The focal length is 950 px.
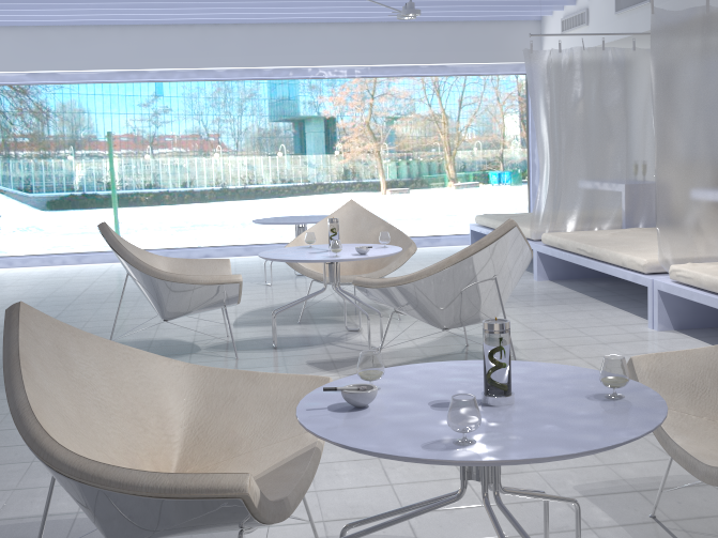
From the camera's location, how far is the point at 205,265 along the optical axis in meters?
5.80

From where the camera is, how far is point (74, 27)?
31.7 ft

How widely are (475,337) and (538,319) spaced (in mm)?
675

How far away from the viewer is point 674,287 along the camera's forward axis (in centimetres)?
522

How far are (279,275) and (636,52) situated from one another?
362cm

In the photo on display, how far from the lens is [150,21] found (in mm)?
9733

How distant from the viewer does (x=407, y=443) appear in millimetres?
1864

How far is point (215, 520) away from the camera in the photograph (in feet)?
6.61

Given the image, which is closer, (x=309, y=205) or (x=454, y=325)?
(x=454, y=325)

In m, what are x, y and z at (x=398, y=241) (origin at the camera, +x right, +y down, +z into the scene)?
(0.27, -0.19, 6.49)

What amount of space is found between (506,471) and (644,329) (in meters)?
2.59

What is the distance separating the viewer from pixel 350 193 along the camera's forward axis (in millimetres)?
12023

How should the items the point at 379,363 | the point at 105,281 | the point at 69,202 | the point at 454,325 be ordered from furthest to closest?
1. the point at 69,202
2. the point at 105,281
3. the point at 454,325
4. the point at 379,363

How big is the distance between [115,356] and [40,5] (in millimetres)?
6887

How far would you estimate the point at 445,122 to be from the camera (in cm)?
1208

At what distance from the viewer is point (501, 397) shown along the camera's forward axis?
6.87 ft

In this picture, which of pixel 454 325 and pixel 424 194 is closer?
pixel 454 325

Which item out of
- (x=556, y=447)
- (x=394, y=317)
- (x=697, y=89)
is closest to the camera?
(x=556, y=447)

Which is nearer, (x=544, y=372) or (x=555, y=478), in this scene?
(x=544, y=372)

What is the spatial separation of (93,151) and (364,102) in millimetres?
3362

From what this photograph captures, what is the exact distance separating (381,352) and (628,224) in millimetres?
3408

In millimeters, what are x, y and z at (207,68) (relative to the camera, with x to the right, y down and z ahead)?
(-1594, -2102, 9977)

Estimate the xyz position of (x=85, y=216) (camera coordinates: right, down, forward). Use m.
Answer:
(-3.32, -0.64, 11.64)
